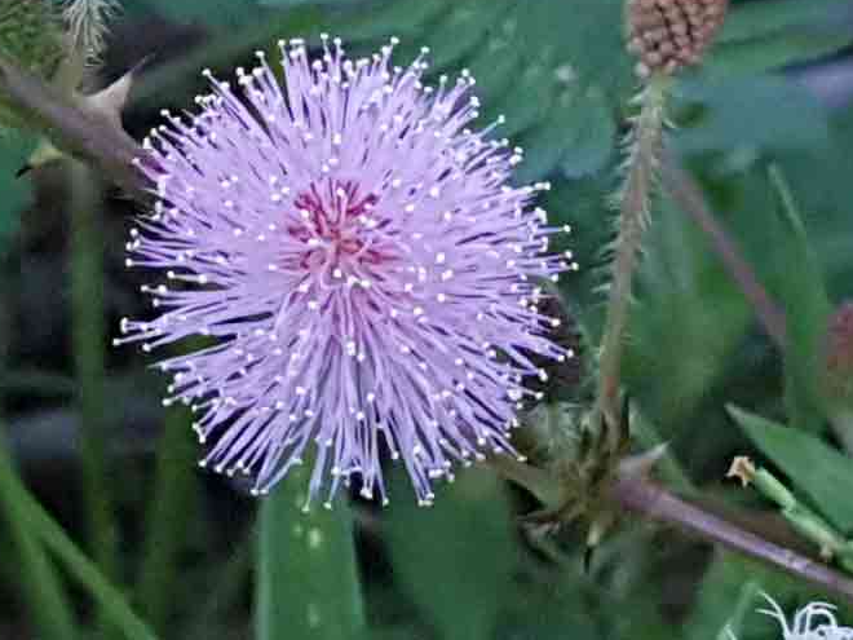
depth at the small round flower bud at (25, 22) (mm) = 155
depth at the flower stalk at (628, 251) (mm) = 157
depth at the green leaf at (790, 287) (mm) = 181
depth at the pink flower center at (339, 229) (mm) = 154
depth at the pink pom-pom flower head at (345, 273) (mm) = 154
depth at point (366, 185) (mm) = 155
